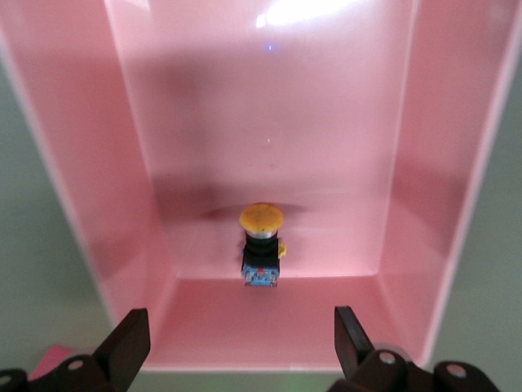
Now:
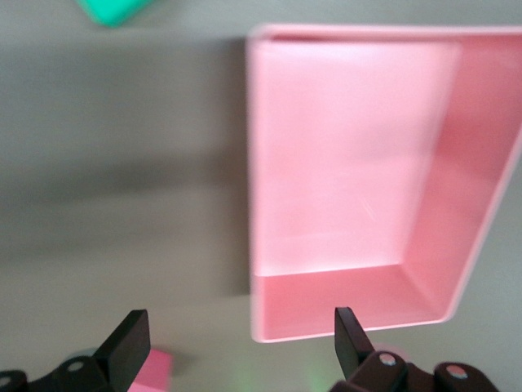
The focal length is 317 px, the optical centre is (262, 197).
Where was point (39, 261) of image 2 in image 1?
out of view
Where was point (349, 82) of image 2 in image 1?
out of view
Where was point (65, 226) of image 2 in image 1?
out of view
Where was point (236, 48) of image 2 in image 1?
out of view
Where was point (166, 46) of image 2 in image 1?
out of view
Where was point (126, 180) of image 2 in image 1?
out of view
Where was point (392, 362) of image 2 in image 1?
on the gripper
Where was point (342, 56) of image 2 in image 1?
out of view
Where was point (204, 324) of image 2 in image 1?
hidden
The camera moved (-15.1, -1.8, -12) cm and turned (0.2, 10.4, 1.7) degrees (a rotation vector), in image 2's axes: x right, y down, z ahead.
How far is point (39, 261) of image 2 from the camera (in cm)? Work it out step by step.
In image 1: out of view, so can't triangulate
Depth: about 38.7 cm
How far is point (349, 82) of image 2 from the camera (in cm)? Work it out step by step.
In image 1: out of view, so can't triangulate
Depth: about 33.2 cm
